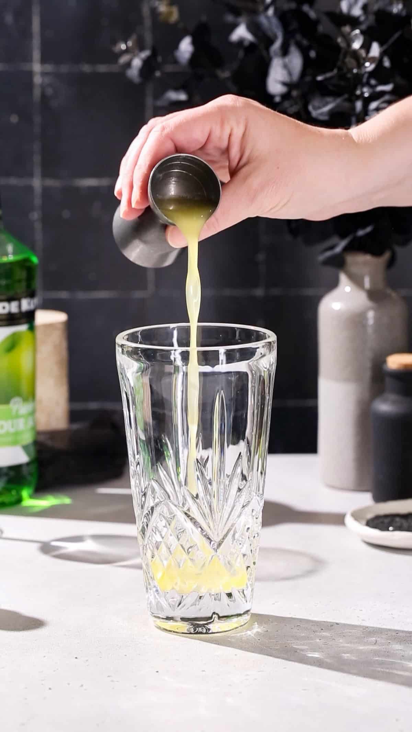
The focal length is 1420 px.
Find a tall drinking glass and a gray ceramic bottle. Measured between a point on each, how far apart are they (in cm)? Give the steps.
Tall drinking glass: pixel (224, 468), depth: about 71.5 cm
Gray ceramic bottle: pixel (355, 367), depth: about 95.6 cm
Offset across the image: about 10.4 cm
Depth offset = 95.6 - 71.5 = 24.1 cm
Distance = sqrt(offset across the image^2 + depth offset^2) = sqrt(10.4^2 + 24.1^2) = 26.2 cm
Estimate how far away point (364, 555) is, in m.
0.821
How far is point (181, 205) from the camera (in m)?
0.726
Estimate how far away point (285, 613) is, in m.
0.739
